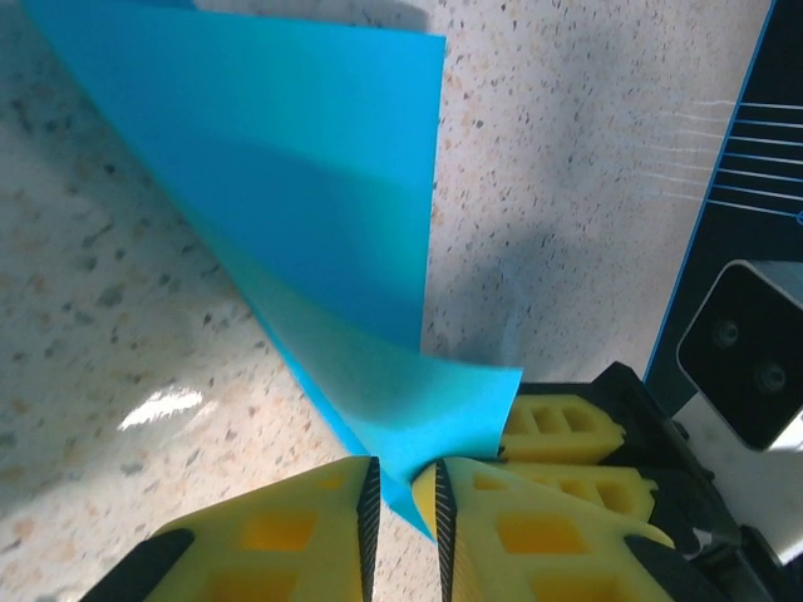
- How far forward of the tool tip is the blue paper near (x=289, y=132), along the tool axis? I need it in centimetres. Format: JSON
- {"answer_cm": 3.0}
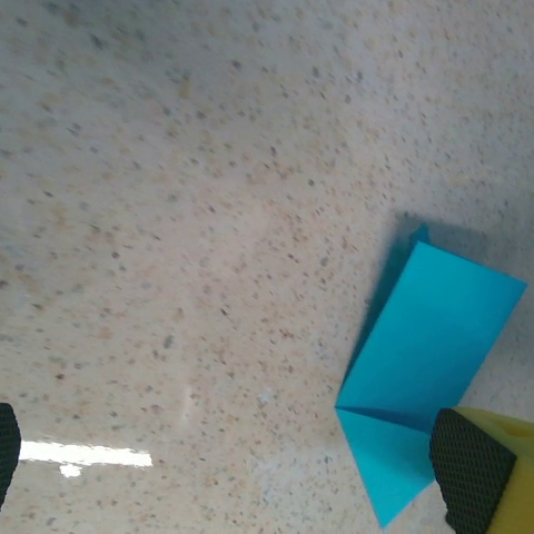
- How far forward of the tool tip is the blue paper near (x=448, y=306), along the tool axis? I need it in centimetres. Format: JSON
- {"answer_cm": 13.7}
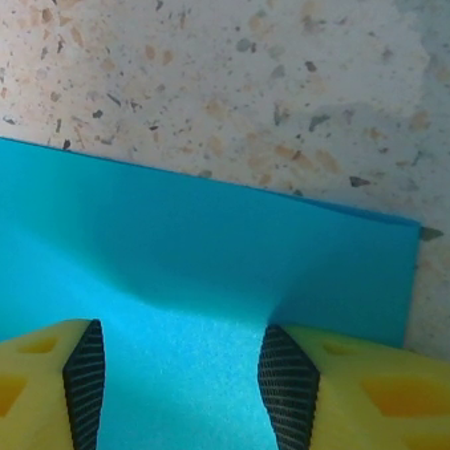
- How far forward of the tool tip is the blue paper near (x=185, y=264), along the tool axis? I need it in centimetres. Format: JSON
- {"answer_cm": 0.8}
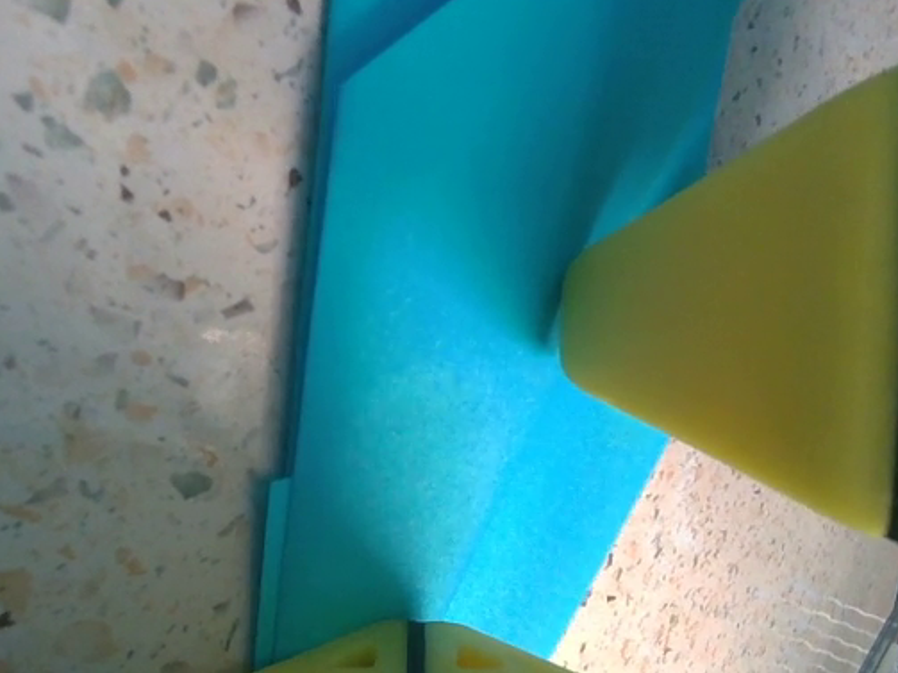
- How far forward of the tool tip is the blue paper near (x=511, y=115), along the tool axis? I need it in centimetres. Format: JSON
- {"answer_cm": 2.7}
